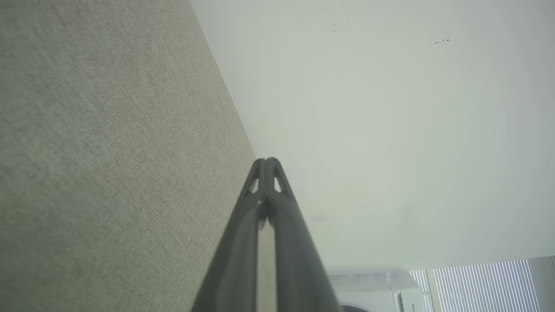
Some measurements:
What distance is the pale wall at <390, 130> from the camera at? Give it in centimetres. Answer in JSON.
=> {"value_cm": 68.6}
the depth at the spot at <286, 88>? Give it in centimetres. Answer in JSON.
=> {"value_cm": 62.0}
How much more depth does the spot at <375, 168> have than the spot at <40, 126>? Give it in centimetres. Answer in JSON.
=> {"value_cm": 65.5}
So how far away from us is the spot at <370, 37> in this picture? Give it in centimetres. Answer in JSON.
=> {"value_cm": 53.9}
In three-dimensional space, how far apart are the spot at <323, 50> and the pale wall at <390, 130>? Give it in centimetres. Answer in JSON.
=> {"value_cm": 34.1}
